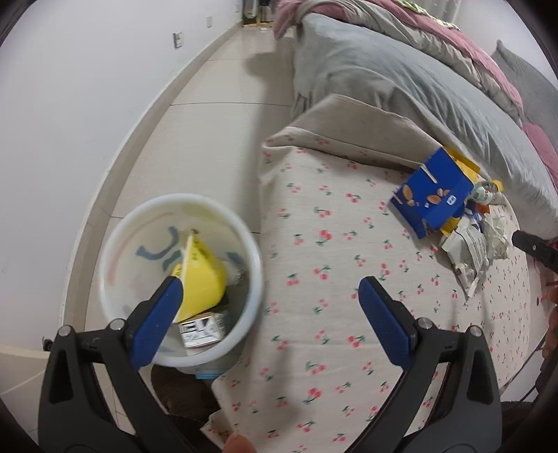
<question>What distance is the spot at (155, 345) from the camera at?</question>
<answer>67 mm</answer>
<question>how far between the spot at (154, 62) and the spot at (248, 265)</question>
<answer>893 mm</answer>
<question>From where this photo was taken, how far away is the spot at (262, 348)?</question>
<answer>163 mm</answer>
